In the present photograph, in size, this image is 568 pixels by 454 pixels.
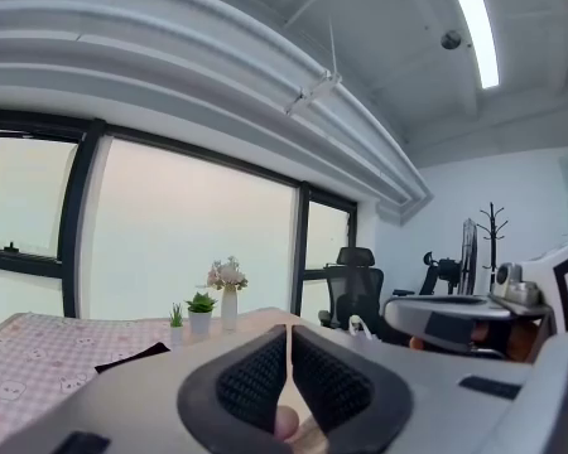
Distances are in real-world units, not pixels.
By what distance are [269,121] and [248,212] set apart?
28.61 inches

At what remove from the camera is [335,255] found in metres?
2.173

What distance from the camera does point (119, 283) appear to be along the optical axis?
0.965 m

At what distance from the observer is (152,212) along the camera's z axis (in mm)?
1121

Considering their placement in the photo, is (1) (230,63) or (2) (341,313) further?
(2) (341,313)

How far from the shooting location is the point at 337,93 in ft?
3.162

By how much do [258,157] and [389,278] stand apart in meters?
2.467

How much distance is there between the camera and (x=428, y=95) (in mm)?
1961

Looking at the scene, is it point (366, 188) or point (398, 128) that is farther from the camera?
point (398, 128)

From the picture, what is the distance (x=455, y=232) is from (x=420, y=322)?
306.6 centimetres

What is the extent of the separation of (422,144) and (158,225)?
3802mm

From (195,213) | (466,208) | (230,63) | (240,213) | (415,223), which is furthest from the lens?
(415,223)

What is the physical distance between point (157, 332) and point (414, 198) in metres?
3.387

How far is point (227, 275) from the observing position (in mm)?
767

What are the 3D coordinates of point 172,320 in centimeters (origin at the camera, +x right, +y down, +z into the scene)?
(-44.8, 37.3, 65.3)

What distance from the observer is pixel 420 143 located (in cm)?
269.6

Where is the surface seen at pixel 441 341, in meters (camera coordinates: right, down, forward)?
(0.113, 0.082, 0.100)

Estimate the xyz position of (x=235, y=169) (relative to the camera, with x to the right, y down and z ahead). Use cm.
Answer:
(-39.4, -46.7, 149.3)

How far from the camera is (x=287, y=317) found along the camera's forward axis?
103.2cm

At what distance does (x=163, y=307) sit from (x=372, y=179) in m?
2.416

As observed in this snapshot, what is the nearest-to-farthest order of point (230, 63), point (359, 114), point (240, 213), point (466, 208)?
point (230, 63) → point (359, 114) → point (240, 213) → point (466, 208)

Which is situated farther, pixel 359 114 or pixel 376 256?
pixel 376 256

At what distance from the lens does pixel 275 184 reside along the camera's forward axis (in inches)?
68.54
